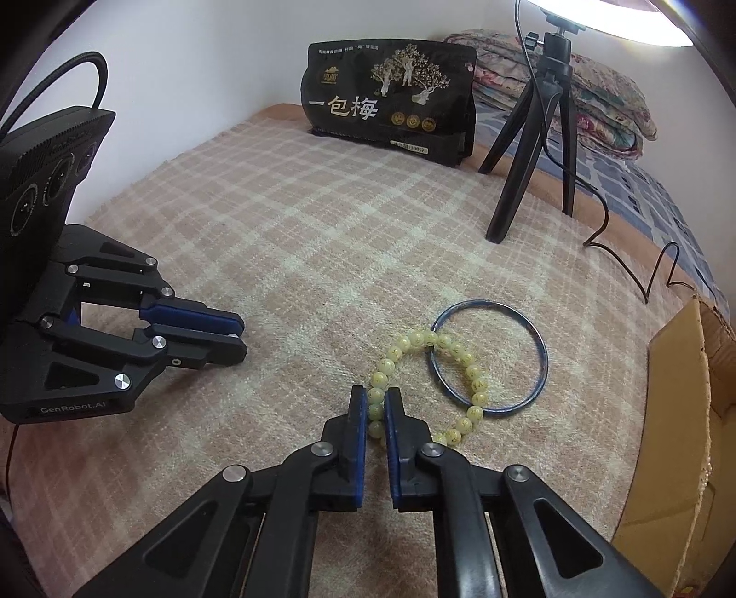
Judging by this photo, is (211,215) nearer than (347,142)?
Yes

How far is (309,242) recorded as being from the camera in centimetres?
19.5

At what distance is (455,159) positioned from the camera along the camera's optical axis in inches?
10.86

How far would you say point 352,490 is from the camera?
2.68 inches

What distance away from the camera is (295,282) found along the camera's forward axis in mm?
173

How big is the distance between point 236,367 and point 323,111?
352 mm

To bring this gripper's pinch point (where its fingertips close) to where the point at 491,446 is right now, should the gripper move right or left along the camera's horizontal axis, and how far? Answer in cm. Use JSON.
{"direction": "right", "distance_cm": 5.6}

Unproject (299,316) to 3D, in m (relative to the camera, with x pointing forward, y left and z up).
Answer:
(0.158, 0.040, 0.002)

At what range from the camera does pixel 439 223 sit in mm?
212

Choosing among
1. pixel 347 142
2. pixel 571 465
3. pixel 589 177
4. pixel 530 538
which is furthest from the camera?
pixel 589 177

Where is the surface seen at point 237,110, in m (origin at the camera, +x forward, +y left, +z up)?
(0.383, 0.252, 0.396)

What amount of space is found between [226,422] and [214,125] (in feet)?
1.708

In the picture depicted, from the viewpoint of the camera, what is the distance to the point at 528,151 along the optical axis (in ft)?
0.560

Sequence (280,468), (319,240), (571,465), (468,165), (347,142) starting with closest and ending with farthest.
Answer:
(280,468), (571,465), (319,240), (468,165), (347,142)

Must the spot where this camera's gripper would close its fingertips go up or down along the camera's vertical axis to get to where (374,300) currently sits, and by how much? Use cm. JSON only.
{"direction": "up", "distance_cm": 4.8}

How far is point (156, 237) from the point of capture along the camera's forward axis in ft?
0.673

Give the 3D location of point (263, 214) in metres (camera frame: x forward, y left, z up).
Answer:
(0.218, 0.091, 0.090)

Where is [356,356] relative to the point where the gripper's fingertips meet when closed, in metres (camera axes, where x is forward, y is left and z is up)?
(0.014, 0.008, 0.018)

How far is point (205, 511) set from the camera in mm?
51

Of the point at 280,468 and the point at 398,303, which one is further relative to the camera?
the point at 398,303

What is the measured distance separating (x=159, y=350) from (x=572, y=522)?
0.513ft

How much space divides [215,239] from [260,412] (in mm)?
151

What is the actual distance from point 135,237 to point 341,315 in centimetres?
24.5

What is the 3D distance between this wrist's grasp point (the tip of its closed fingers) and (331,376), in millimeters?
23

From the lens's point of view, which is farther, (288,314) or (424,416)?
(288,314)

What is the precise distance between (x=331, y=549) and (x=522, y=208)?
0.997 ft

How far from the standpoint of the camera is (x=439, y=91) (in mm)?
225
